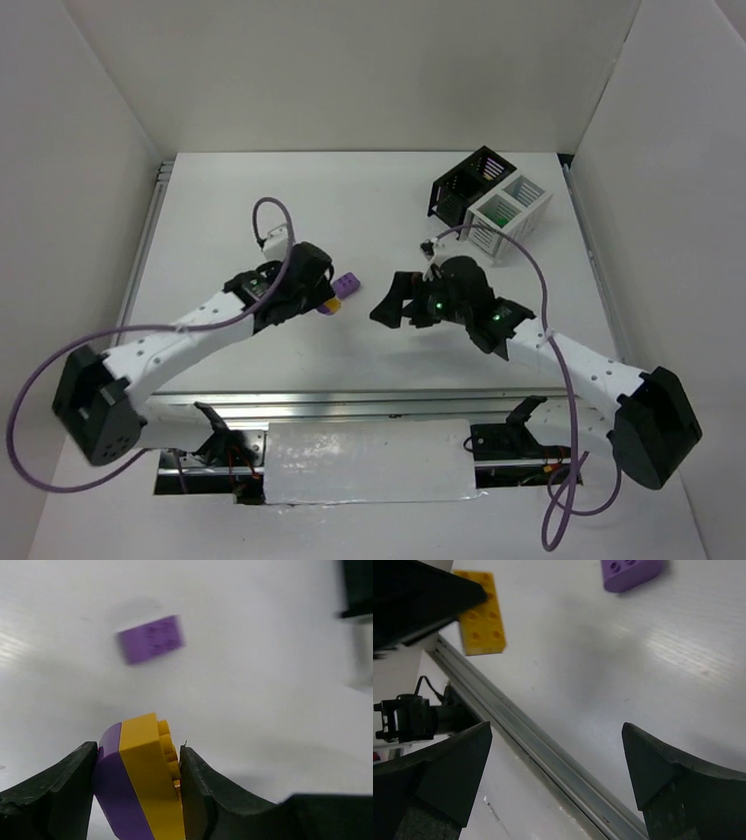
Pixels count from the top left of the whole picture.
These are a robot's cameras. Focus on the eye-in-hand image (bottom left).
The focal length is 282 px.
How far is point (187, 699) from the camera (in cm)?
32.7
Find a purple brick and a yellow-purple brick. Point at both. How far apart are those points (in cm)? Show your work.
Purple brick: pixel (151, 639), depth ~ 25.7 cm
Yellow-purple brick: pixel (138, 786), depth ~ 13.3 cm
Offset in the image plane ~ 10.6 cm
Depth offset = 25.7 - 13.3 = 12.4 cm
Distance = sqrt(offset in the image plane**2 + depth offset**2) = sqrt(10.6**2 + 12.4**2) = 16.3 cm
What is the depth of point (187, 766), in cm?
11.6
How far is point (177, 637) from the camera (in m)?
0.268
